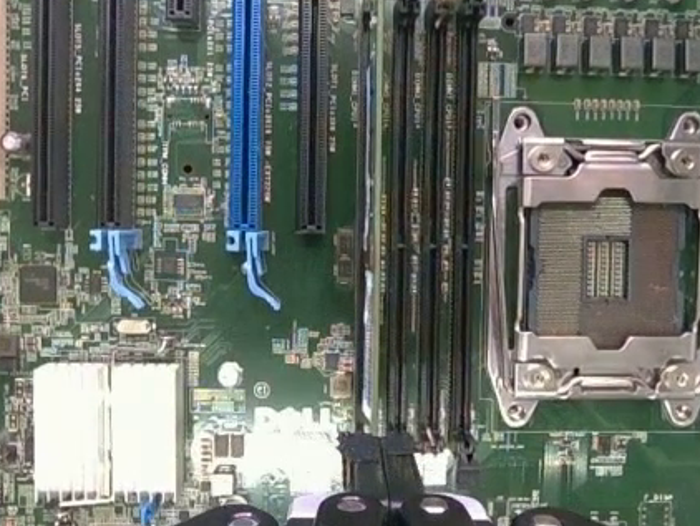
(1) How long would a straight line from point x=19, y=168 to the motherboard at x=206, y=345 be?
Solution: 8.2cm.
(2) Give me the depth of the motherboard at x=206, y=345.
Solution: 21.1cm.
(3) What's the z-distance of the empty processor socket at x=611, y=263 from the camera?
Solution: 21.2cm.
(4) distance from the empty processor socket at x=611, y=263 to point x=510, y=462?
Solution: 7.3cm.
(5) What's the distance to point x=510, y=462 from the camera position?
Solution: 21.6cm.
